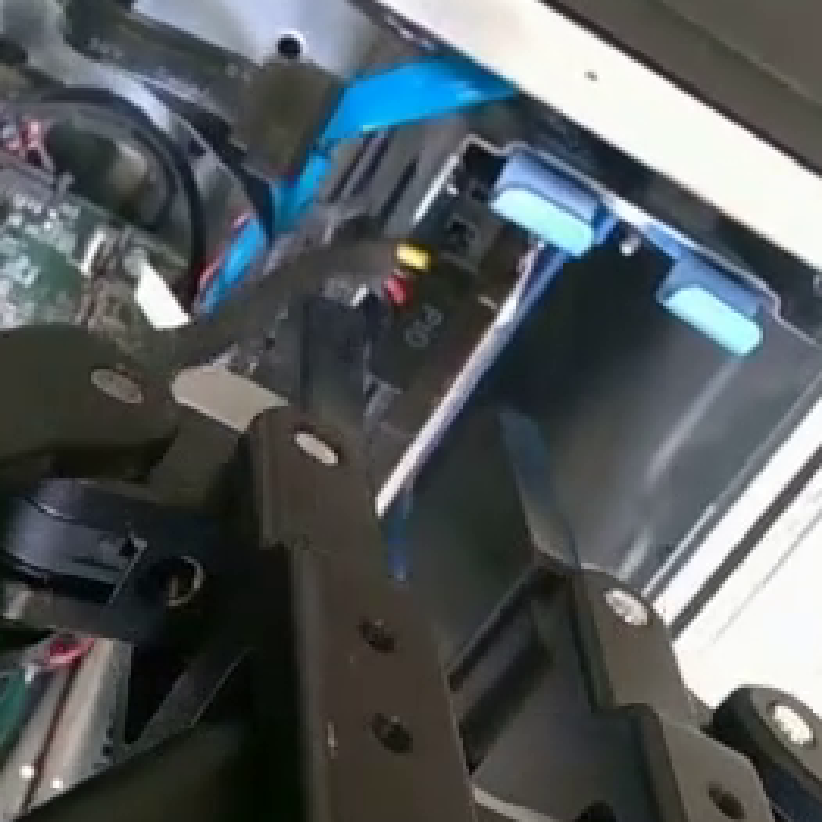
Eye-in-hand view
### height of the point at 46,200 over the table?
about 1.8 centimeters

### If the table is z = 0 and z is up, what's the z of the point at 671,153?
about 16.3 centimeters

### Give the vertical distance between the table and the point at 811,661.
about 0.0 centimeters

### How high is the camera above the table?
about 33.4 centimeters

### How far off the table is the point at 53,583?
about 24.2 centimeters

